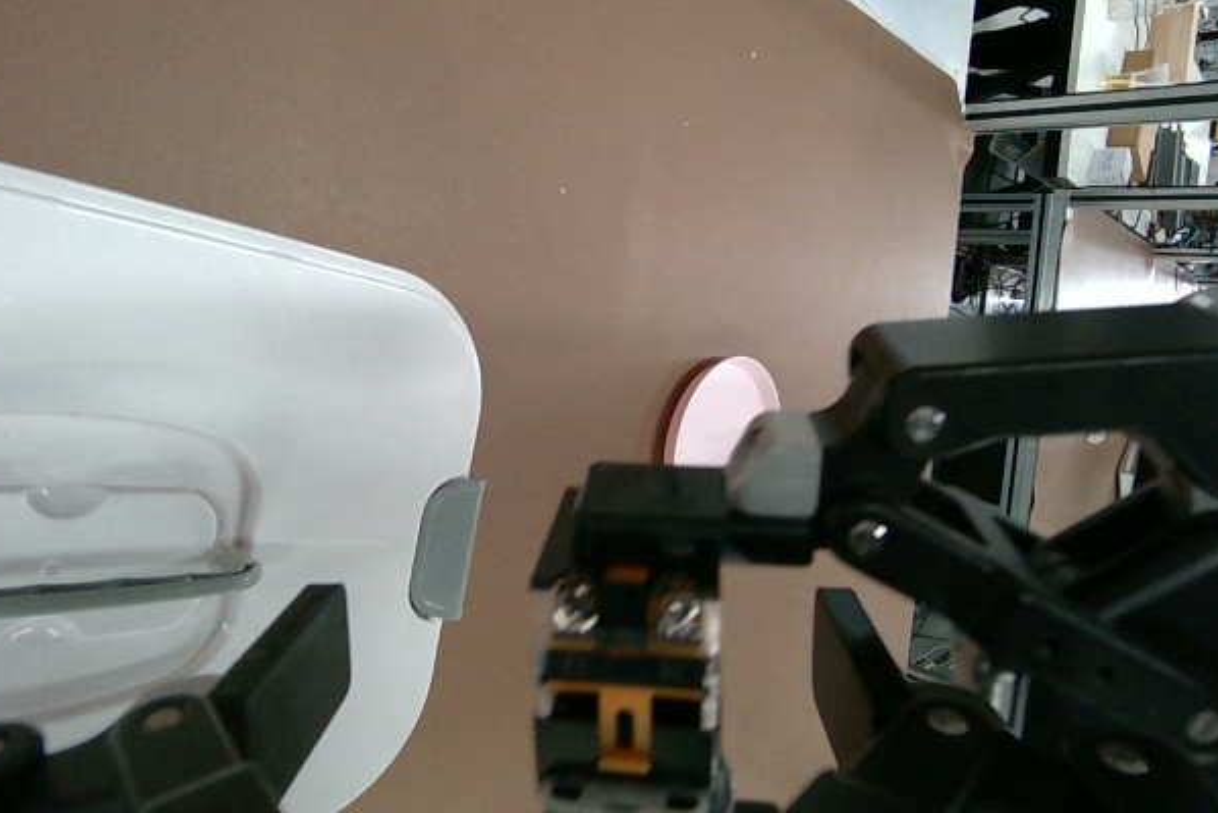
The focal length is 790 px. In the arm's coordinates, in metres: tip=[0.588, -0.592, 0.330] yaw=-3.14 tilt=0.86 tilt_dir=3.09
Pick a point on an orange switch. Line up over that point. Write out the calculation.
Orange switch: pixel (630, 675)
Where the gripper would land: (580, 631)
Error right in the picture ≈ -0.008 m (measured in the arm's xy plane; from this camera angle, the point appears right of the landing spot)
Error up in the picture ≈ 0.002 m
Picture right, in the arm's axes = (cos(yaw), sin(yaw)) = (cos(-3.14), sin(-3.14)) = (-1.000, -0.002)
Picture up, in the arm's axes = (-sin(yaw), cos(yaw)) = (0.002, -1.000)
Move = error right * picture right + error up * picture up = -0.008 * (-1.000, -0.002) + 0.002 * (0.002, -1.000) = (0.008, -0.002) m
Goal = tip + move = (0.588, -0.592) + (0.008, -0.002) = (0.596, -0.594) m
Distance to move = sqrt(0.008^2 + (-0.002)^2) = 0.008 m
Lined up before the move (within 0.02 m)? 0.008 < 0.02, so yes
